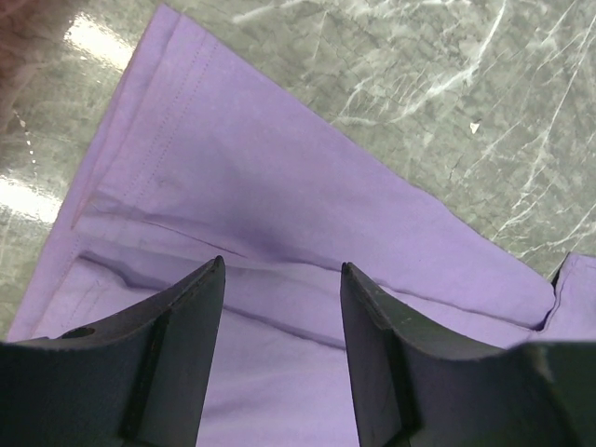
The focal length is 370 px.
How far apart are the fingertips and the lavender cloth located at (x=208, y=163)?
~91 mm.
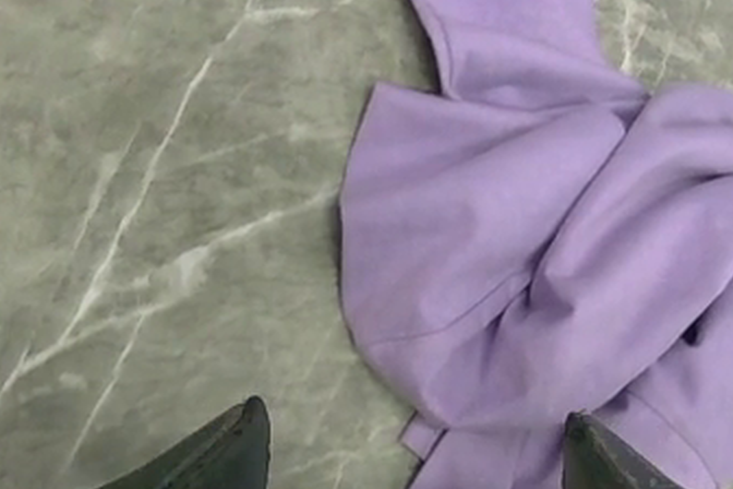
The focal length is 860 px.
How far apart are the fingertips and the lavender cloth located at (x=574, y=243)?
~217 mm.
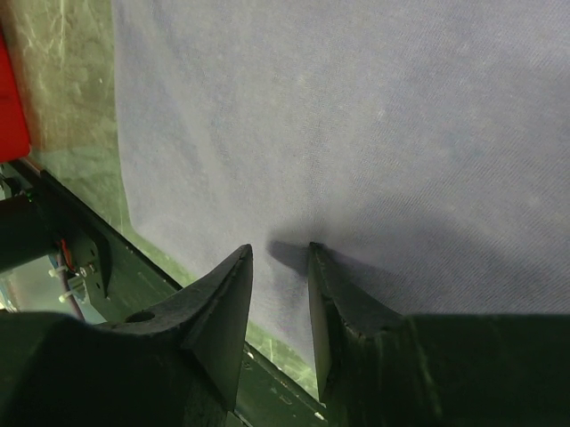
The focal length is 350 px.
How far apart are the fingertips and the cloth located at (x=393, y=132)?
~69 mm.
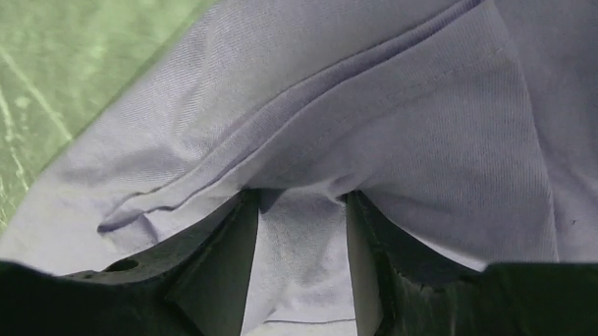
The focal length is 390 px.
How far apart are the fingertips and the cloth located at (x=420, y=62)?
~67 mm.
